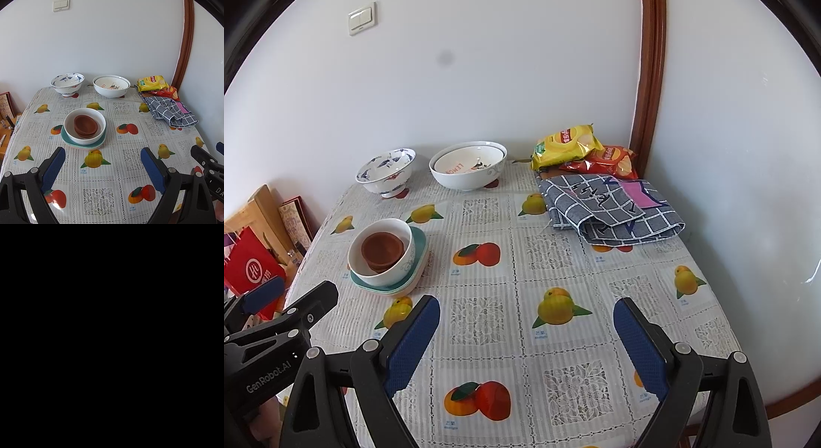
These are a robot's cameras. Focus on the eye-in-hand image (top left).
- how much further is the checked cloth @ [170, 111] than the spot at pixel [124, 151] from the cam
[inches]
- 3.2 in
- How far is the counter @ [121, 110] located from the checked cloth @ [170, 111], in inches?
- 8.4 in
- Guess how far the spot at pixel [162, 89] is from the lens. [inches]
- 23.2 in
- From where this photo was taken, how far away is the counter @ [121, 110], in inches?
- 18.8 in
